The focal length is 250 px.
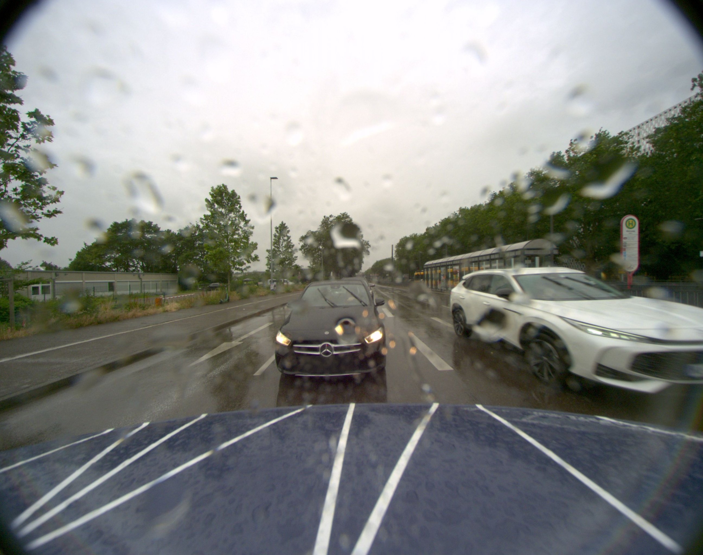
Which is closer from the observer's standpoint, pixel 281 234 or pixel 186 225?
pixel 281 234

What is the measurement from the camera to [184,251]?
58.0 m

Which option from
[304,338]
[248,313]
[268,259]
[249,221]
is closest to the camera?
[304,338]

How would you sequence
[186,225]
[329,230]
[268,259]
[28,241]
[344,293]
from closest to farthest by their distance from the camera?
[344,293] < [28,241] < [268,259] < [329,230] < [186,225]

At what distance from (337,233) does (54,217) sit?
5182 centimetres

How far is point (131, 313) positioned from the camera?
11.6m

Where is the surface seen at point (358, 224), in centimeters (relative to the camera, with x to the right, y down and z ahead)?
(143, -1409, 6271)

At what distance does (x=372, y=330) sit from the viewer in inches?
155

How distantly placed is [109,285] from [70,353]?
47346 millimetres

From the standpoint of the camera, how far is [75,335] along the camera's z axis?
7279 mm

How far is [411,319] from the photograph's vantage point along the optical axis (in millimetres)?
9699

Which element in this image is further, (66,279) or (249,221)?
(66,279)

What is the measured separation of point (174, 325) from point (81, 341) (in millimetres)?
2396

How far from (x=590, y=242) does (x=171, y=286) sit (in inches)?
2948

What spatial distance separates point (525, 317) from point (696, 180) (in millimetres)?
30347

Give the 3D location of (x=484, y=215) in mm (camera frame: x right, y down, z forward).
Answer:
(22690, -11090, 42531)

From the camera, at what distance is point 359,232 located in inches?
2564

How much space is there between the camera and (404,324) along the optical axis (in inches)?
340

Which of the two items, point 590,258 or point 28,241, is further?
point 590,258

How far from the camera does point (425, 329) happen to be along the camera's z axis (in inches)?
310

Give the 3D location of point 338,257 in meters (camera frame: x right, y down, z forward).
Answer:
(-3.62, -5.58, 60.66)

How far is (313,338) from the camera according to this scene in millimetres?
3547

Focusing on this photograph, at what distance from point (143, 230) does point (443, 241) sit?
229 feet
